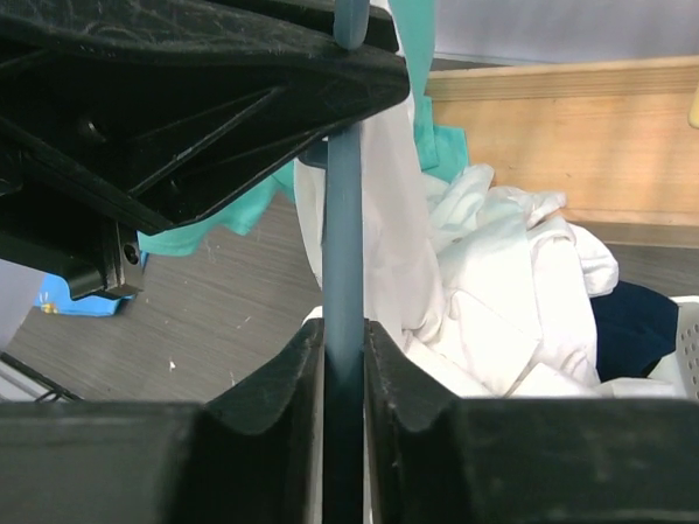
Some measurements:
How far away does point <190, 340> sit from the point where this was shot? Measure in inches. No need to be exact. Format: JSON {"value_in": 26}
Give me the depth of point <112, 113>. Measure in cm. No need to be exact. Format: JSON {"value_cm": 10}
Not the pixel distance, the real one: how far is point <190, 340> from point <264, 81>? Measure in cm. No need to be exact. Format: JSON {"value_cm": 61}
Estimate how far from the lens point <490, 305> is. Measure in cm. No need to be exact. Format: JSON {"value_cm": 37}
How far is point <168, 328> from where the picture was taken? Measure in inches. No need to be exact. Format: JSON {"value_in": 27}
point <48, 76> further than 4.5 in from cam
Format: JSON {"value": false}
